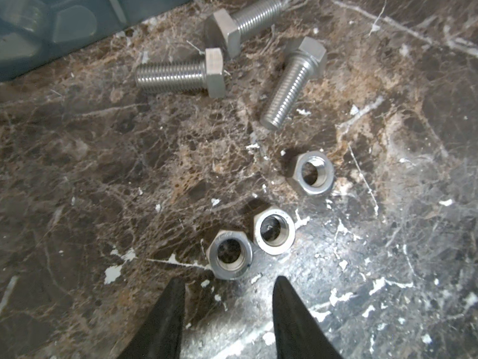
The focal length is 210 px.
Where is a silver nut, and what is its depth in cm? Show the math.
Position in the image: (316, 157)
Edge pixels: (288, 173), (334, 173)
Apparent size = 334 − 288 = 46 px
Physical size ≈ 2.6 cm
Distance = focal length × physical size / apparent size = 210 × 2.6 / 46 = 11.9 cm
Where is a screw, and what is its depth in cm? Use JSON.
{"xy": [305, 51], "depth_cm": 12.0}
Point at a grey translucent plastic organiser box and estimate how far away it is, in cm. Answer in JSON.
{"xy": [2, 26], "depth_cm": 9.3}
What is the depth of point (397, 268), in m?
0.136
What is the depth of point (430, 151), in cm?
14.8
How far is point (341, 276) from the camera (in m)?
0.132
